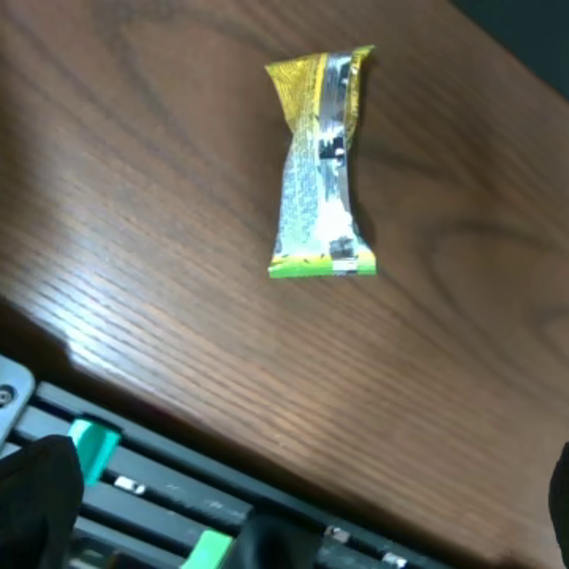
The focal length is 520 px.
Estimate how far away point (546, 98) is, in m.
0.321
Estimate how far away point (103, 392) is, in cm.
27.0
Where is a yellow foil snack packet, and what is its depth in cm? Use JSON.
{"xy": [320, 250], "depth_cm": 26.6}
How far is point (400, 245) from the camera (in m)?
0.305
